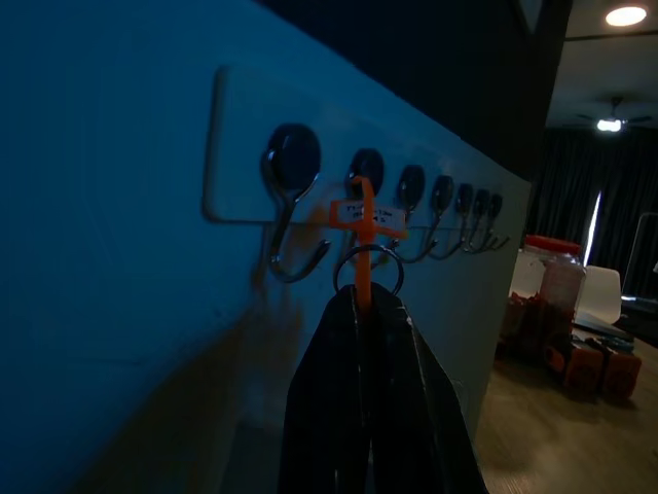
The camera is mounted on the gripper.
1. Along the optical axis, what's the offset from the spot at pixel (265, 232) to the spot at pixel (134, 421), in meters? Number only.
-0.02
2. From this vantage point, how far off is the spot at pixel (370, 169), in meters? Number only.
0.14
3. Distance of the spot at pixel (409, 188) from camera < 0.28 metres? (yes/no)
yes
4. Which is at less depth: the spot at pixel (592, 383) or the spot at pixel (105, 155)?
spot at pixel (105, 155)
